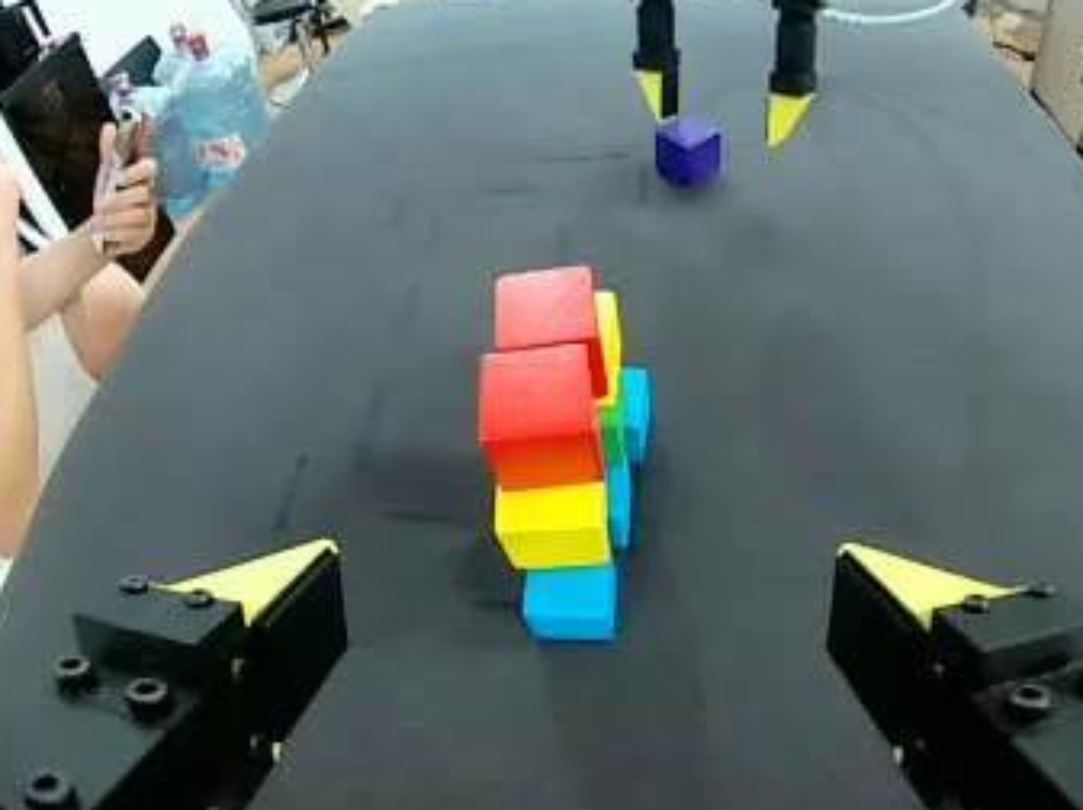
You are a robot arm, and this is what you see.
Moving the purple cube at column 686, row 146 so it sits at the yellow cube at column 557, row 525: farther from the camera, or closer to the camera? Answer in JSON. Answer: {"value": "closer"}
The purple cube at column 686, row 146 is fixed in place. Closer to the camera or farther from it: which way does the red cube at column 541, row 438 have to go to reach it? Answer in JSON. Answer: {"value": "farther"}
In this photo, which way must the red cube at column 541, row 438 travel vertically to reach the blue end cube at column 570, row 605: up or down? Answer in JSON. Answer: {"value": "down"}
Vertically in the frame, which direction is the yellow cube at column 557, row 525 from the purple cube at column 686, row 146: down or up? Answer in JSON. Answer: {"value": "down"}
